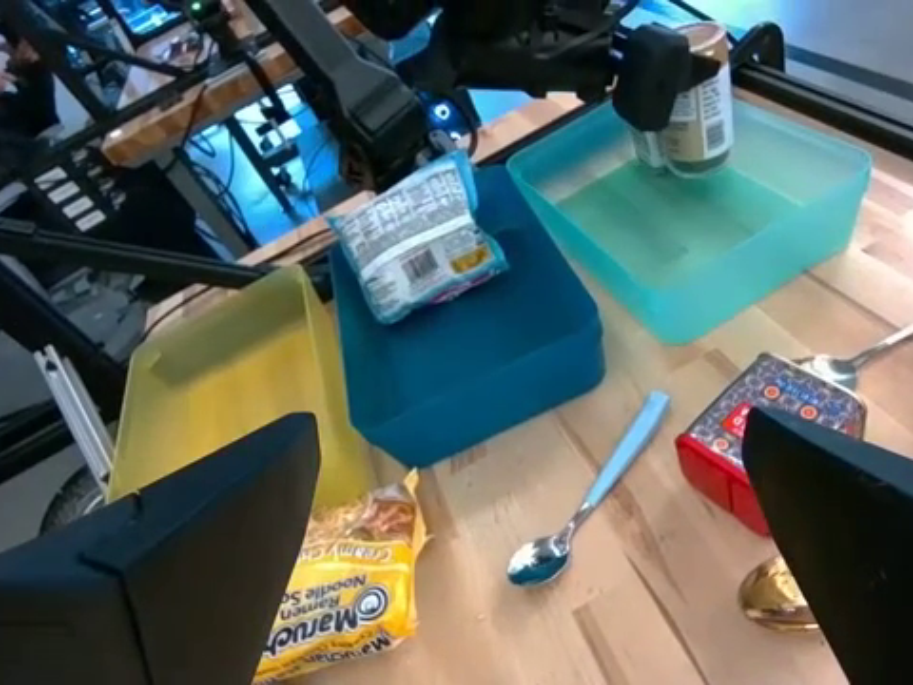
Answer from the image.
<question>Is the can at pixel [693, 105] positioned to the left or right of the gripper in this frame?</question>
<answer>right</answer>
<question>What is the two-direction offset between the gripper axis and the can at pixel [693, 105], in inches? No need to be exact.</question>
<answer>right: 6 inches, then up: 2 inches</answer>
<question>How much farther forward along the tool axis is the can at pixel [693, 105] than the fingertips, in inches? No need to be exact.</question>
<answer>16 inches</answer>
